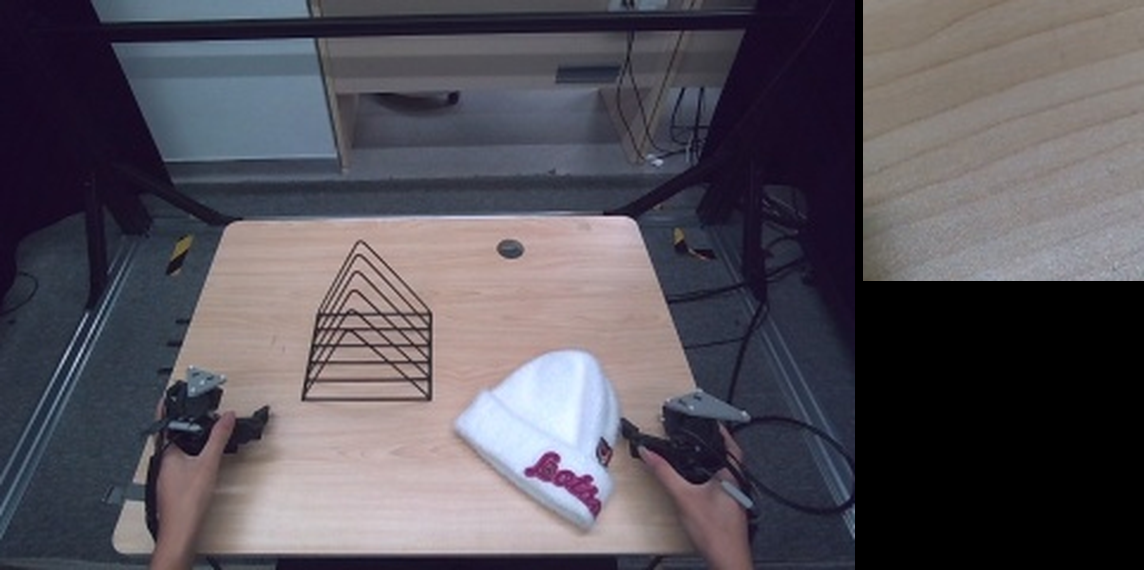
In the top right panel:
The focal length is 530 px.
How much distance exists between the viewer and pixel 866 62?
126 mm

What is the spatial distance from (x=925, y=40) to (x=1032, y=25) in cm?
2.6

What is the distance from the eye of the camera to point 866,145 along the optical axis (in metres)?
0.12

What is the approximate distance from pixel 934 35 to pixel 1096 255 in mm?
63

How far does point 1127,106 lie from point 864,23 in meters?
0.07

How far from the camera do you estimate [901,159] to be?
0.11m

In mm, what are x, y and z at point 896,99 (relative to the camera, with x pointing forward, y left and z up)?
(121, 24, 9)

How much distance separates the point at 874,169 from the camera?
4.49 inches

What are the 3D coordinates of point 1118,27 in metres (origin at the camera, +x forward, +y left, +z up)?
(0.124, -0.027, 0.027)

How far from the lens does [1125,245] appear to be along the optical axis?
0.10 metres

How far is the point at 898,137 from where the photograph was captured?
0.12 meters

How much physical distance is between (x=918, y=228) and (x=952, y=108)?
2.8 cm

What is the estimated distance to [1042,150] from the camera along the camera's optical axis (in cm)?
11.3

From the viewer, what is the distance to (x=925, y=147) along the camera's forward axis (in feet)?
0.38

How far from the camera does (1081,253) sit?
103 mm

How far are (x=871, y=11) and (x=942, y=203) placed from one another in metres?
0.05

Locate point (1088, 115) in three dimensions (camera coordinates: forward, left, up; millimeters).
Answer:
(115, -19, 5)

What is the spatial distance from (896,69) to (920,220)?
3.7cm
